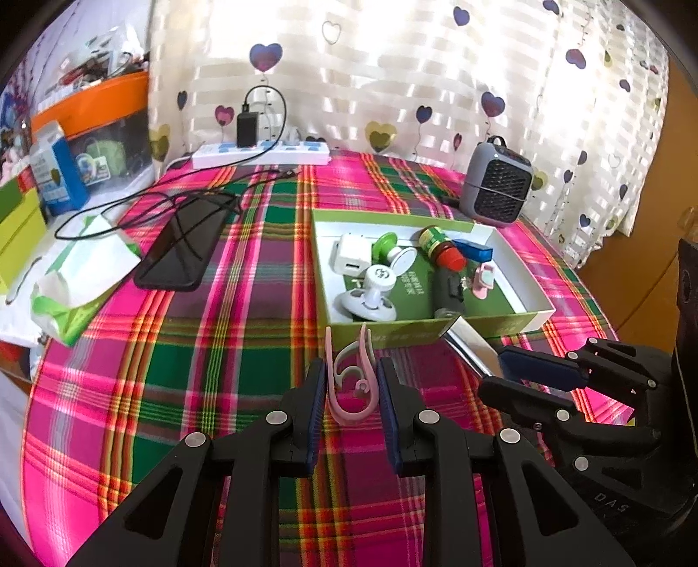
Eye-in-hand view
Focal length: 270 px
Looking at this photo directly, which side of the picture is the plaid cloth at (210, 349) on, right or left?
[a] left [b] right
[a] left
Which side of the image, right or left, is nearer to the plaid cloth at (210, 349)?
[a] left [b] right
[a] left
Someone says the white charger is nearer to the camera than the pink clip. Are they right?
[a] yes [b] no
[b] no
